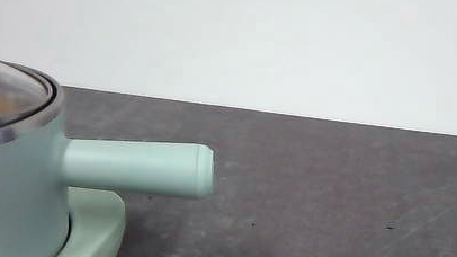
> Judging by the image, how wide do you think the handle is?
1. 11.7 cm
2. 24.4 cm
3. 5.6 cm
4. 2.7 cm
4
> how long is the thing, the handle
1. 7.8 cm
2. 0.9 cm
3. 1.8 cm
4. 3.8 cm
1
